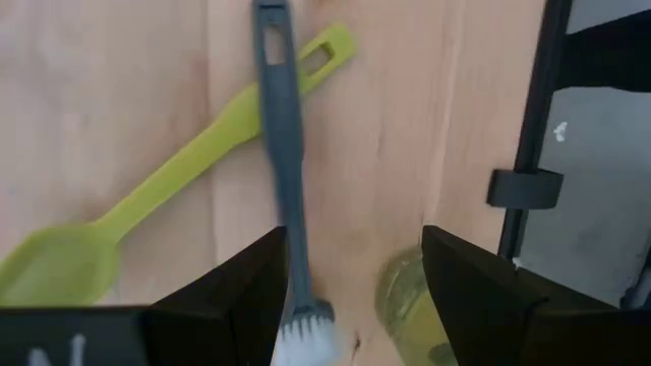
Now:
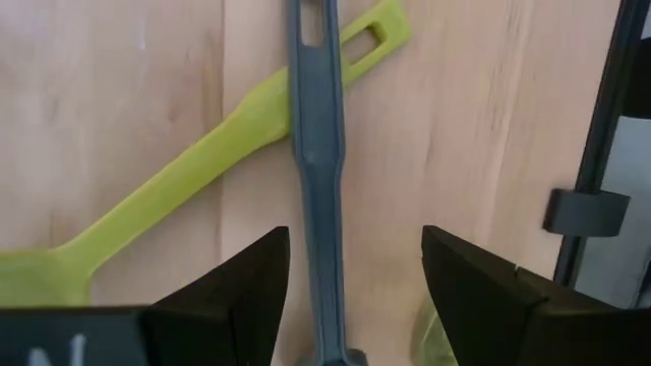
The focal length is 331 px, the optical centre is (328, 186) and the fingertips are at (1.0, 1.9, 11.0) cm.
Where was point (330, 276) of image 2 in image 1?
[297, 241]
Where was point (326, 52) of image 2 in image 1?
[286, 69]
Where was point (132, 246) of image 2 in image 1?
[148, 218]
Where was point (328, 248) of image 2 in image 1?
[294, 220]
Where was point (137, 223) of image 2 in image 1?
[150, 201]
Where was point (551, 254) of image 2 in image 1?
[497, 224]
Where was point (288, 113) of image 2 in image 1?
[259, 117]
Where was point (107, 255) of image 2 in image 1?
[130, 226]
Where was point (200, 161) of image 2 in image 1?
[195, 154]
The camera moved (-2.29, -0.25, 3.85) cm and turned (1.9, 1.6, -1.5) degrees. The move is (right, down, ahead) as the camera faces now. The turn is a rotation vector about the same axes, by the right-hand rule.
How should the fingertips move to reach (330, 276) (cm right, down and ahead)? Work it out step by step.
In image 1: (297, 241)
Lens distortion: small
Without the rotation = (297, 241) rotated by (-1.9, -1.6, 1.5) degrees = (286, 252)
Shift in x = 286 - 330 = -44 px
Pixels from centre = 286 - 328 = -42 px
Depth = (focal length · move right - pixels from centre · move ahead) / shift = (331 · (-2.29) - (-42) · 3.85) / (-44) = (-757.99 - (-161.7)) / (-44) = -596.29 / (-44) = 13.6 cm
Right of the camera = (x - centre x) · depth / focal length = (330 - 328) · 13.6 / 331 = 0.1 cm
Down from the camera = (y - centre y) · depth / focal length = (276 - 186) · 13.6 / 331 = 3.7 cm
From the fingertips = (right, down, depth) - fingertips = (0.1, 3.7, 13.6) - (1.0, 1.9, 11.0) = (-0.9, 1.8, 2.6) cm
Would closing now pinch that exact spot? no
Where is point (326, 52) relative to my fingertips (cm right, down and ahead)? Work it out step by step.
In image 1: (286, 69)
Lens distortion: small
Without the rotation = (286, 69) rotated by (-1.9, -1.6, 1.5) degrees = (280, 80)
Shift in x = 280 - 326 = -46 px
Pixels from centre = 280 - 328 = -48 px
Depth = (focal length · move right - pixels from centre · move ahead) / shift = (331 · (-2.29) - (-48) · 3.85) / (-46) = (-757.99 - (-184.8)) / (-46) = -573.19 / (-46) = 12.5 cm
Right of the camera = (x - centre x) · depth / focal length = (326 - 328) · 12.5 / 331 = -0.1 cm
Down from the camera = (y - centre y) · depth / focal length = (52 - 186) · 12.5 / 331 = -5.1 cm
From the fingertips = (right, down, depth) - fingertips = (-0.1, -5.1, 12.5) - (1.0, 1.9, 11.0) = (-1.1, -7.0, 1.5) cm
Would closing now pinch that exact spot? no
